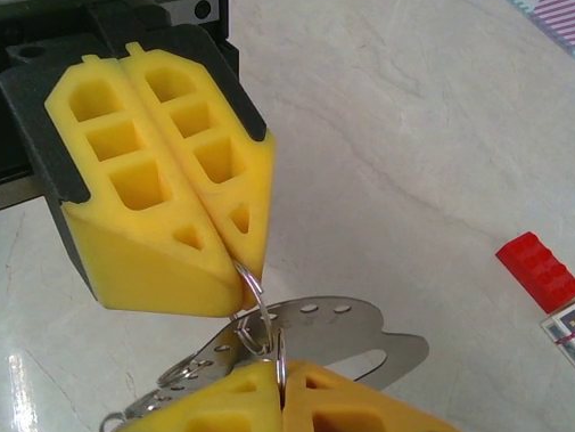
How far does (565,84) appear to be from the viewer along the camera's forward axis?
0.550m

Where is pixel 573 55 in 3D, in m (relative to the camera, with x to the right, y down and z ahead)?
(0.382, -0.215, 0.607)

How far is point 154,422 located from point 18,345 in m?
0.309

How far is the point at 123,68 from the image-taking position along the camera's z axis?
0.104 metres

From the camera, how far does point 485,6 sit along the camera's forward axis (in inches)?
24.94

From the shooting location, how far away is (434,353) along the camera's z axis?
0.346 m

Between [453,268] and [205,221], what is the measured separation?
34.1 cm

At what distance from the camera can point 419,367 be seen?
0.339m

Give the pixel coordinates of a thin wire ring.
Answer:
[252, 320]

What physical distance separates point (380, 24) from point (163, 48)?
53.6cm

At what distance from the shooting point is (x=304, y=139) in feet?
1.496

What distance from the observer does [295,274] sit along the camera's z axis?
1.217 feet

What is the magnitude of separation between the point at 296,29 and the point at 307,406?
1.817 ft

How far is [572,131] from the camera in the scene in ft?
1.655

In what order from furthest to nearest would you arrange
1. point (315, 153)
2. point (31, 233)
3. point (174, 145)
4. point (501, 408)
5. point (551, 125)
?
point (551, 125)
point (315, 153)
point (31, 233)
point (501, 408)
point (174, 145)

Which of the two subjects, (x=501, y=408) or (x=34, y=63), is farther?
(x=501, y=408)

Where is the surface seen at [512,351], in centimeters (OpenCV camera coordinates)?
(17.7, 10.6, 35.3)

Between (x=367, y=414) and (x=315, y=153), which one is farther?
(x=315, y=153)
